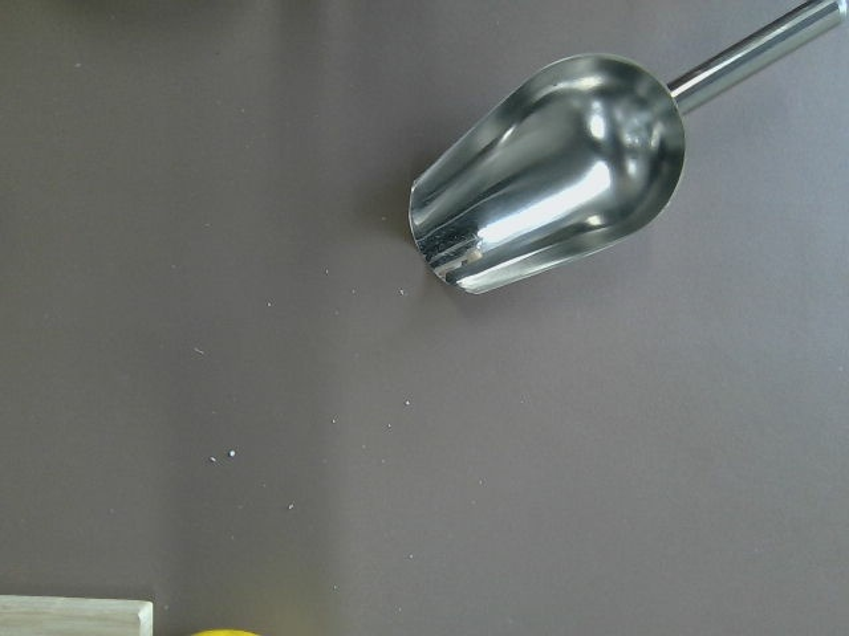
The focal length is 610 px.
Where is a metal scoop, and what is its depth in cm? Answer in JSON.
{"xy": [573, 162], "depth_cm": 32.6}
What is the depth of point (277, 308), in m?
0.346
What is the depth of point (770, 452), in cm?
35.3
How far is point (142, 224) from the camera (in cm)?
34.4
